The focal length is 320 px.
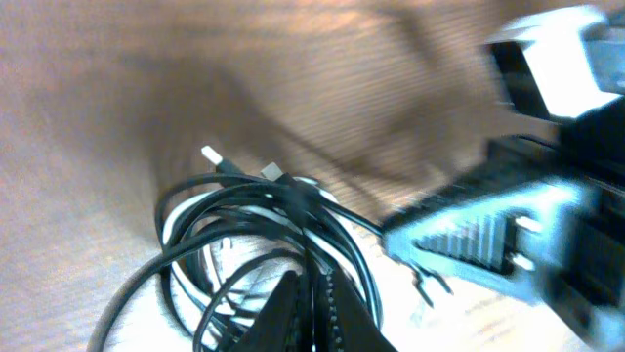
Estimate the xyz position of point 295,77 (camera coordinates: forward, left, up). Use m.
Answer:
(0.228, 0.014, 0.071)

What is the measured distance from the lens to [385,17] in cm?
25.2

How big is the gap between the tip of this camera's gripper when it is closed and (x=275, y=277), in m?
0.13

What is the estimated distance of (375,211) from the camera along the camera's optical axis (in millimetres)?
242

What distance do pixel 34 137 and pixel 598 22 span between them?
0.908 feet

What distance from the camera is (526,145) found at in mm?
157

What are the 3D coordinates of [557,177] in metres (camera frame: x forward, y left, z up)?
(0.128, -0.099, 0.000)

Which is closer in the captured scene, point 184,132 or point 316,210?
point 184,132

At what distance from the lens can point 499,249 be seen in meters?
0.15

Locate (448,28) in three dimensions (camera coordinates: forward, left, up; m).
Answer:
(0.270, -0.115, 0.127)

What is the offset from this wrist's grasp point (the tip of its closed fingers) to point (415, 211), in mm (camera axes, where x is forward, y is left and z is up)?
(62, -51, 16)

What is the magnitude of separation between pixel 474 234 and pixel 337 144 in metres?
0.12

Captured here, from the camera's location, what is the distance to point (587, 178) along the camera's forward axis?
128 mm

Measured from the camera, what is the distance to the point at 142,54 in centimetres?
20.0

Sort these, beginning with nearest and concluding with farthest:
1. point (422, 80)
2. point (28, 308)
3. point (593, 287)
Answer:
point (593, 287) → point (28, 308) → point (422, 80)

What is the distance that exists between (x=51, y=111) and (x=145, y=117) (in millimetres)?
50

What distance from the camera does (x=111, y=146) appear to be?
0.632 feet

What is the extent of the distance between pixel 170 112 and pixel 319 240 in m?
0.13

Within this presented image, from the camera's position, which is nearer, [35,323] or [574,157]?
[574,157]

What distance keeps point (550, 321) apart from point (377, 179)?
21.5 cm

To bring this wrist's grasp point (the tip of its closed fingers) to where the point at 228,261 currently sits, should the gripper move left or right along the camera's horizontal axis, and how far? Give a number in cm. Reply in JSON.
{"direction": "left", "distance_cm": 5.6}

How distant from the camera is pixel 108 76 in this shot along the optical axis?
0.636 ft

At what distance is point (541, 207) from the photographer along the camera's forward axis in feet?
0.43

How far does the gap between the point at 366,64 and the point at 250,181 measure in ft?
0.42

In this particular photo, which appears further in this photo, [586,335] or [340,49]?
[340,49]

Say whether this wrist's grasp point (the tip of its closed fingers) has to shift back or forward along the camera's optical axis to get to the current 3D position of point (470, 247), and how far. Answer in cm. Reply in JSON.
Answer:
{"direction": "forward", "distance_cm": 5.5}

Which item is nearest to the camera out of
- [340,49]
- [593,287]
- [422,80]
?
[593,287]
